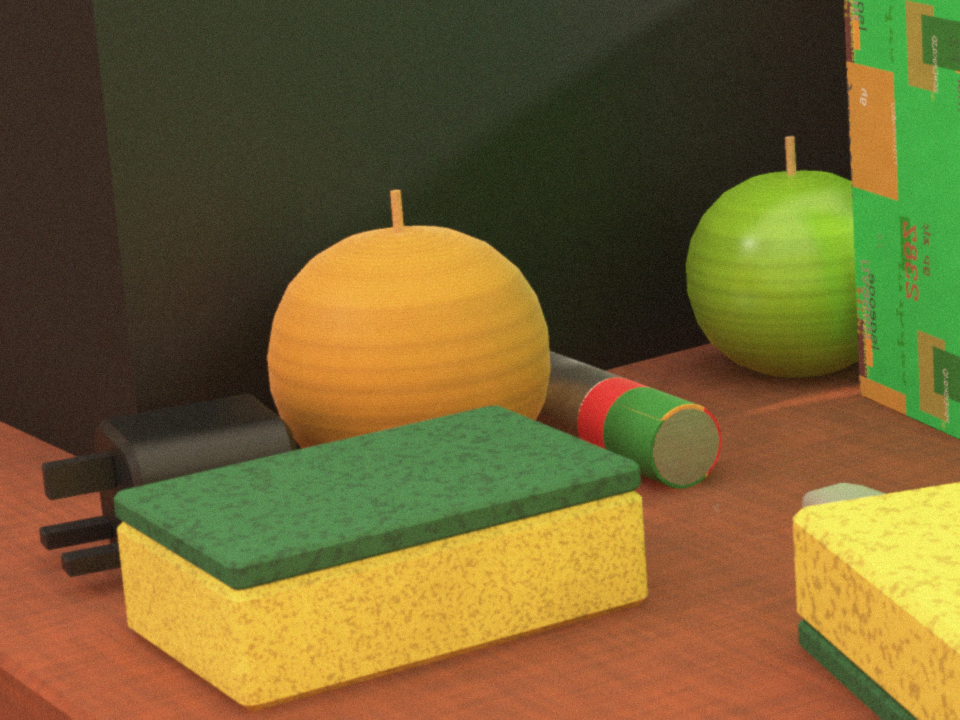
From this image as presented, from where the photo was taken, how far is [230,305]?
73.3cm

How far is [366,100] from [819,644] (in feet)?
0.76

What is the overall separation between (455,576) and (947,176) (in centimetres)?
18.3

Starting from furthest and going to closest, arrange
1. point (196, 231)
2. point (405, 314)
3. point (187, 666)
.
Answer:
point (196, 231) → point (405, 314) → point (187, 666)

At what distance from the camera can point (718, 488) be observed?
2.275ft

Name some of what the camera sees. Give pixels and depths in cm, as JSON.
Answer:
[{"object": "sponge", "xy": [380, 552], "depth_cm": 58.2}]

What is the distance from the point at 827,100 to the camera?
2.729 ft

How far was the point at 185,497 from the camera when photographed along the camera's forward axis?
611 millimetres

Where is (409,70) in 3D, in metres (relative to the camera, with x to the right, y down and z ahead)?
(-0.018, -0.076, 0.750)

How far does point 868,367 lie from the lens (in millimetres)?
752

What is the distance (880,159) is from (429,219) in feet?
0.40

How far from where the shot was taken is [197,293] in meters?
0.73

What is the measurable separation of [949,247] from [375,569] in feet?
0.64

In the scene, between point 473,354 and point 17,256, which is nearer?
point 473,354

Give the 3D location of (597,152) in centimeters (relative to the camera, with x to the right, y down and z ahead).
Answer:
(3.2, -5.7, 78.9)

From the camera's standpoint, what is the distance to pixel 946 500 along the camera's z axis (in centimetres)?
57.8

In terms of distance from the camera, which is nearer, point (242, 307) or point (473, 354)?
point (473, 354)

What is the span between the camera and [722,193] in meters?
0.82
